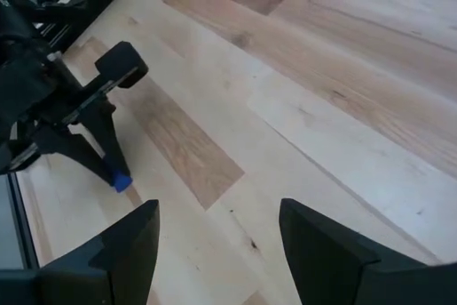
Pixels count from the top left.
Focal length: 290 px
The remaining forward travel before the fingers are even with the blue eraser at (122, 181) is 17.8 cm.
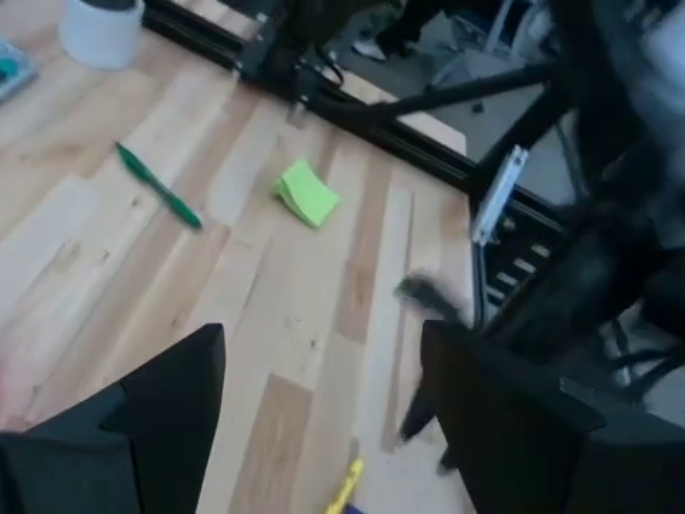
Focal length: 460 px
The remaining forward travel before the fingers are even with the green pen at (157, 184) is 40.9 cm.
